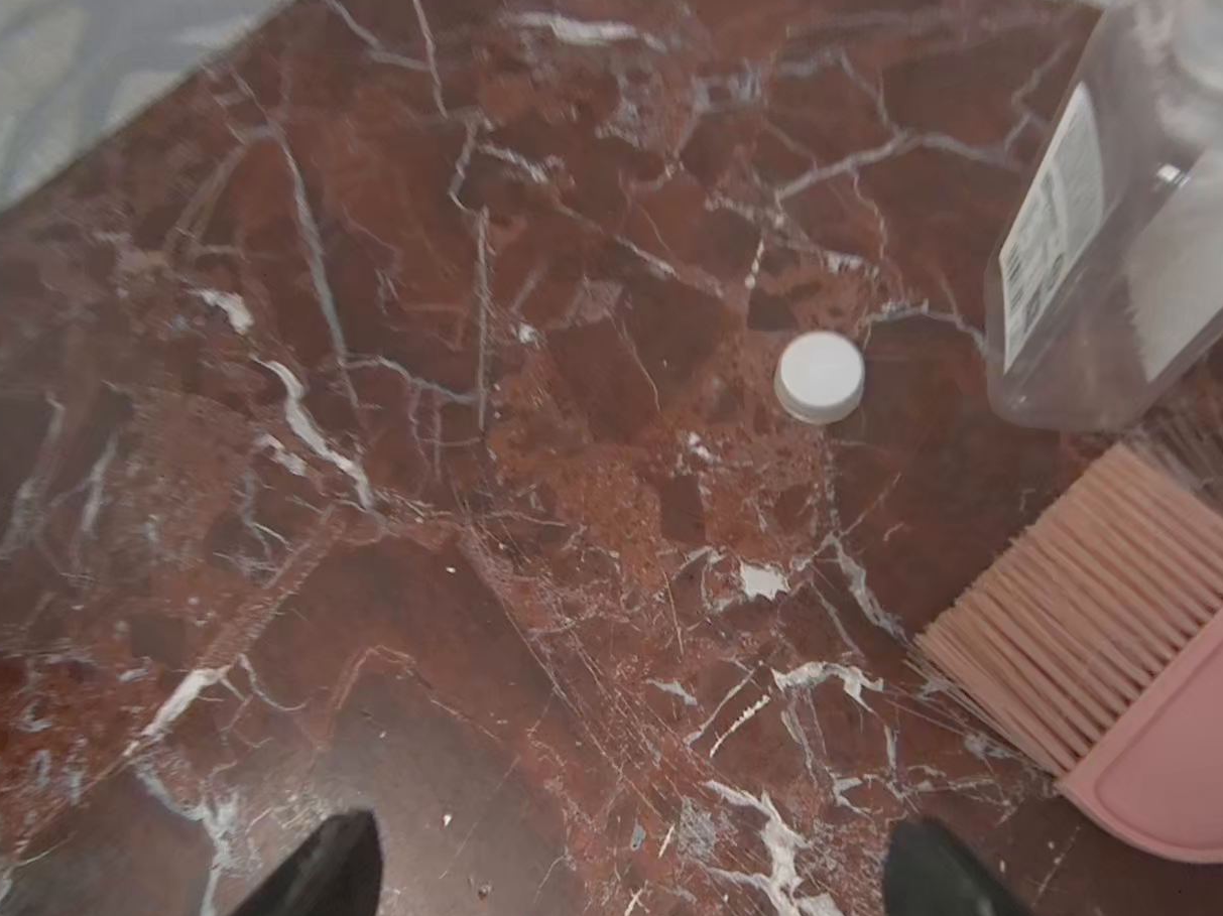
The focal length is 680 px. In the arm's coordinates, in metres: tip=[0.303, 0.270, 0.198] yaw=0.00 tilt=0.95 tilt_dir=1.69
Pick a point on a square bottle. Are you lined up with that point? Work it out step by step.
Square bottle: pixel (1148, 213)
Going straight down, the gripper lands at: (709, 839)
Gap right in the picture ~ 0.143 m
Gap up in the picture ~ 0.153 m
Picture right, in the arm's axes = (cos(yaw), sin(yaw)) = (cos(0.00), sin(0.00)) = (1.000, 0.000)
Picture up, in the arm's axes = (-sin(yaw), cos(yaw)) = (0.000, 1.000)
Move = gap right * picture right + gap up * picture up = 0.143 * (1.000, 0.000) + 0.153 * (0.000, 1.000) = (0.143, 0.153) m
Goal = tip + move = (0.303, 0.270) + (0.143, 0.153) = (0.446, 0.423) m
Distance to move = sqrt(0.143**2 + 0.153**2) = 0.209 m
Lined up (within 0.02 m)? 0.209 >= 0.02, so no
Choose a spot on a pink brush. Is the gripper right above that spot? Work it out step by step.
Pink brush: pixel (1199, 716)
Going straight down, the gripper lands at: (709, 839)
Gap right in the picture ~ 0.177 m
Gap up in the picture ~ 0.037 m
Picture right, in the arm's axes = (cos(yaw), sin(yaw)) = (cos(0.00), sin(0.00)) = (1.000, 0.000)
Picture up, in the arm's axes = (-sin(yaw), cos(yaw)) = (0.000, 1.000)
Move = gap right * picture right + gap up * picture up = 0.177 * (1.000, 0.000) + 0.037 * (0.000, 1.000) = (0.177, 0.037) m
Goal = tip + move = (0.303, 0.270) + (0.177, 0.037) = (0.480, 0.307) m
Distance to move = sqrt(0.177**2 + 0.037**2) = 0.181 m
Lined up (within 0.02 m)? 0.181 >= 0.02, so no
